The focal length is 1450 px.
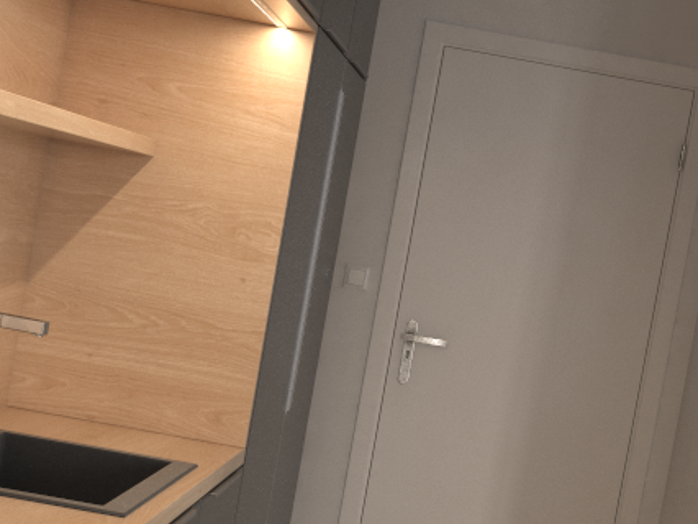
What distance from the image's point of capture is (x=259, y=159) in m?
3.58

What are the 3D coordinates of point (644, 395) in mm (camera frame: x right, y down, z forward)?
(968, 437, 4686)

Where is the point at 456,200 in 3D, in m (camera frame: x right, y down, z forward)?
(0.35, -0.20, 4.75)

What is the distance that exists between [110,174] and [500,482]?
1.81 meters

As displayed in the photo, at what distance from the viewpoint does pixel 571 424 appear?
4.72 metres

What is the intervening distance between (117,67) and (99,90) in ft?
0.23

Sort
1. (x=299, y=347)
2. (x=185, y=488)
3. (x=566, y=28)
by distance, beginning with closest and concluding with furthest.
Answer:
(x=185, y=488) < (x=299, y=347) < (x=566, y=28)

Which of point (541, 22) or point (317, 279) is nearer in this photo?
point (317, 279)

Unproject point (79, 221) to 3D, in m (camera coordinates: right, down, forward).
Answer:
(-0.65, -0.10, 3.63)

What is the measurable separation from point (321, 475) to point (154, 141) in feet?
5.31

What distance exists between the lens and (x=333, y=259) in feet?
15.5

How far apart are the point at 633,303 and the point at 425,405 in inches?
30.0

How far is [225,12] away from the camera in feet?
11.5

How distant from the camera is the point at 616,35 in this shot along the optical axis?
4695 millimetres

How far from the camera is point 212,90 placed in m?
3.59

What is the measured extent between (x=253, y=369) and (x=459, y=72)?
1.58m

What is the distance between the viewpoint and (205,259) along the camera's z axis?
360cm

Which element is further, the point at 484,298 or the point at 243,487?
the point at 484,298

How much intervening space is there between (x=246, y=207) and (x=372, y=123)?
1.28 meters

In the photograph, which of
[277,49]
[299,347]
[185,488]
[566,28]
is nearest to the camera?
[185,488]

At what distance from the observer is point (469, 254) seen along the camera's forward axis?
475 cm

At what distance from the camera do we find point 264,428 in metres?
3.85
